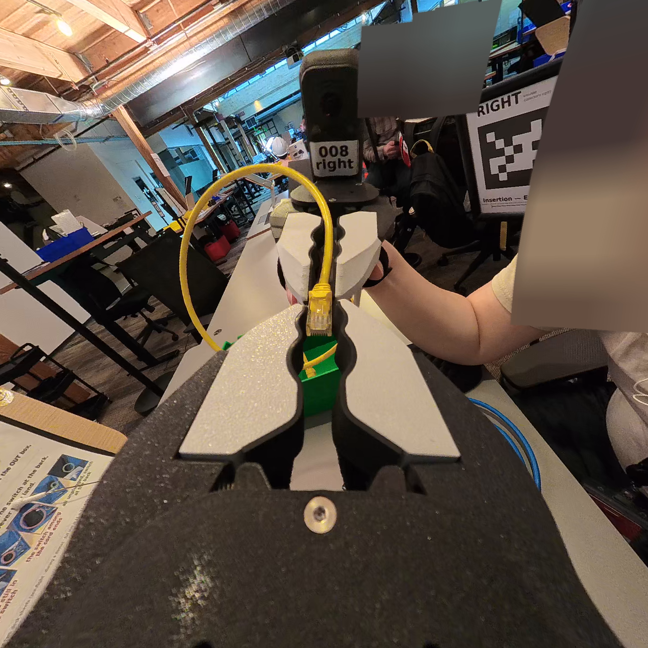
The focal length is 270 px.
Which of these two is further from the camera: the point at (55,389), the point at (275,280)? -> The point at (55,389).
what depth is the point at (59,400) at
Measure in feet. -> 7.8ft.
Work out whether the point at (518,518) or the point at (445,230) is the more distant one. -> The point at (445,230).
Report the depth difference of the point at (104,232) with respect to the point at (169,459). Measure in feet. -> 7.8ft.
What is the direct line distance between the point at (104,232) and the point at (169,459) (feet)? -> 10.4ft.
What is the distance between the point at (445,230) and the point at (275,280), measured point to point (feet)? -> 2.8ft.
What's the length of the vector from the point at (55,389) to the point at (59,400) (feet)? -> 1.8ft.
